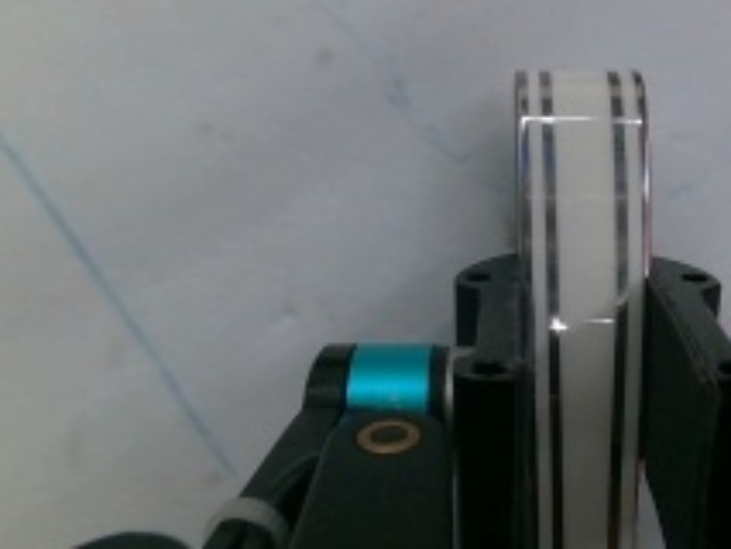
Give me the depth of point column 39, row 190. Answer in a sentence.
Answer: In camera coordinates, point column 39, row 190 has a depth of 12.6 centimeters.
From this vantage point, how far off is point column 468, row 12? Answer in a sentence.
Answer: The camera is separated from point column 468, row 12 by 12.1 centimeters.
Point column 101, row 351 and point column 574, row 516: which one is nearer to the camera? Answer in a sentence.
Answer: In this photo, of point column 101, row 351 and point column 574, row 516, the one closer to the camera is point column 574, row 516.
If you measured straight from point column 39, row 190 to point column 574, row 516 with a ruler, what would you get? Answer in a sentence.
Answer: The distance of point column 39, row 190 from point column 574, row 516 is about 9.4 centimeters.
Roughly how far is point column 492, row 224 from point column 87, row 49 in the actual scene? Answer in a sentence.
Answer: Between point column 492, row 224 and point column 87, row 49, the distance is 7.0 centimeters.
